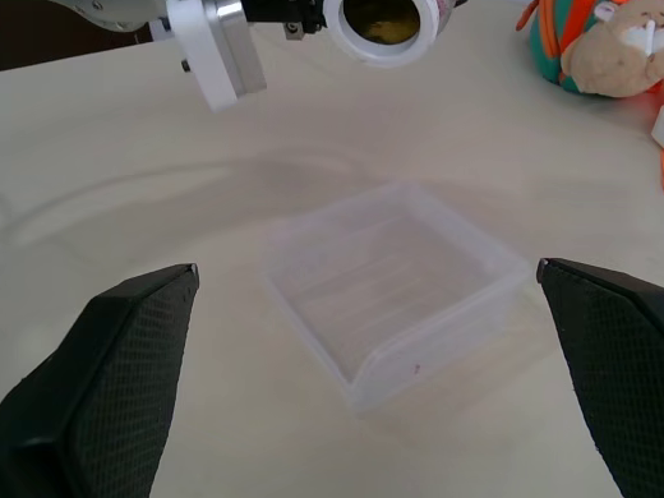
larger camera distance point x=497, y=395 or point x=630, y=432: point x=497, y=395
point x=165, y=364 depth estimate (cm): 8.3
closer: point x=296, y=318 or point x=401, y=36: point x=401, y=36
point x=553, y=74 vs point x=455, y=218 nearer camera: point x=455, y=218
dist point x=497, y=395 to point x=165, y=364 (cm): 19.6
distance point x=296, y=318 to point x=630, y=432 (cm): 21.1
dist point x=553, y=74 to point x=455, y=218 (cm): 26.8
